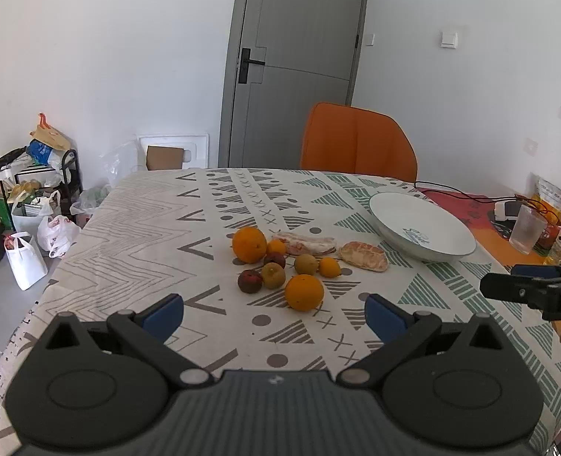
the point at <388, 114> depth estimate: 140.9 centimetres
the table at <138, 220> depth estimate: 36.9 centimetres
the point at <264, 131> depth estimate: 173.5 centimetres
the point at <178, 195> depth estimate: 45.4 centimetres
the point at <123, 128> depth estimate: 145.7 centimetres
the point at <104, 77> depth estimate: 125.0 centimetres
